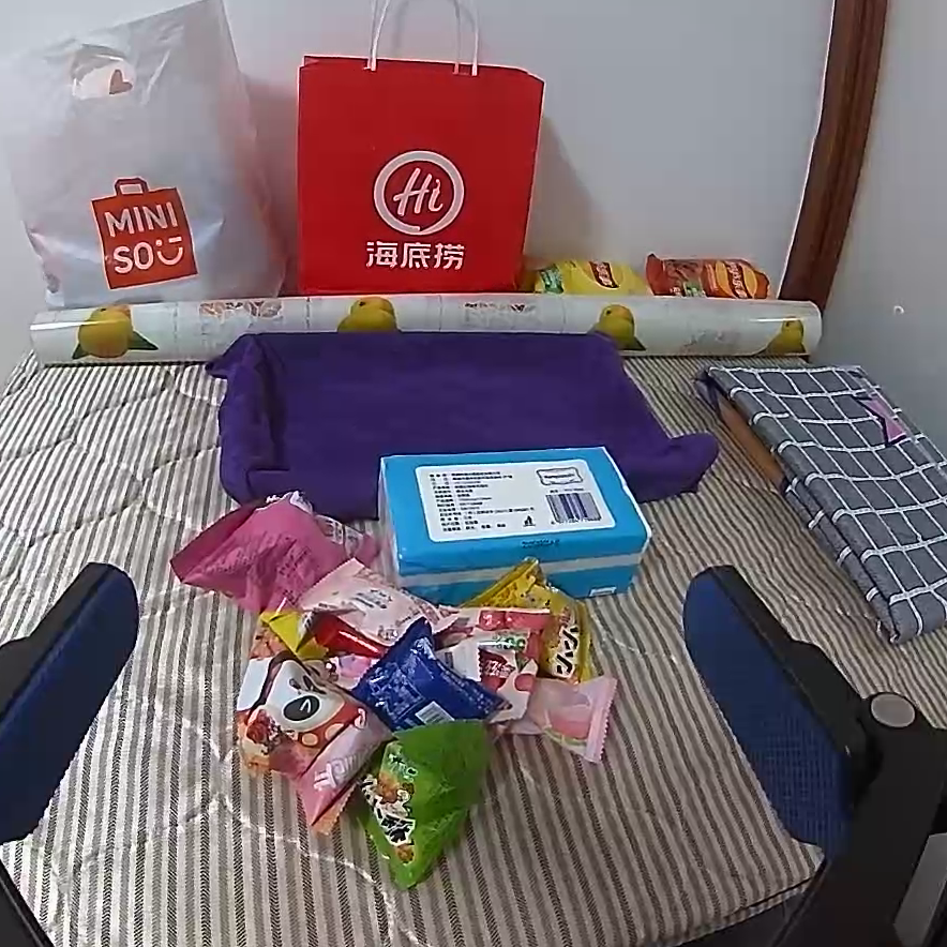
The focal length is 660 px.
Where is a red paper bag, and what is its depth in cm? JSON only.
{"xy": [419, 175], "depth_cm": 59.1}
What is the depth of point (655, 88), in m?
0.694
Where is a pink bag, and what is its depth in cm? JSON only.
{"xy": [264, 550], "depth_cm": 34.6}
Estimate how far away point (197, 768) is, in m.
0.277
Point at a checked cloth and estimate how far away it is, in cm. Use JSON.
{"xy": [863, 485], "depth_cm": 46.1}
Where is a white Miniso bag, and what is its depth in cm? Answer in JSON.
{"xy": [135, 164], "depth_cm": 51.4}
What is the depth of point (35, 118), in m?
0.485
